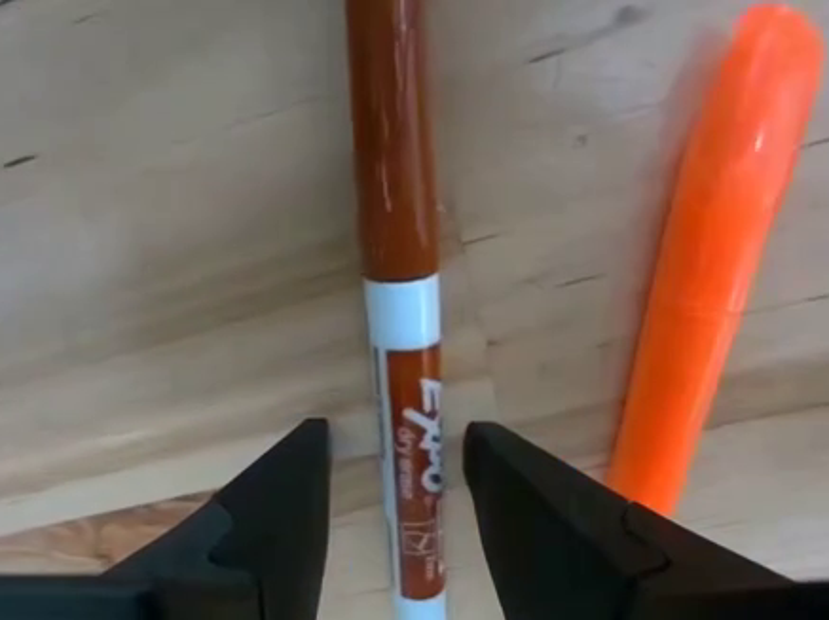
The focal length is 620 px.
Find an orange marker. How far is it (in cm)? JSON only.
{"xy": [738, 162], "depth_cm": 9.1}
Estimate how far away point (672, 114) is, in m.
0.10
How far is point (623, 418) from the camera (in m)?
0.11
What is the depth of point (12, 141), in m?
0.10
